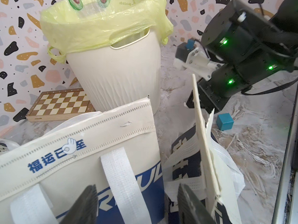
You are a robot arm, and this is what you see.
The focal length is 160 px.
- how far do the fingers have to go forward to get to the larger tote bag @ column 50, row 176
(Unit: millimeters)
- 42 millimeters
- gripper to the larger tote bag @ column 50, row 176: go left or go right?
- Left
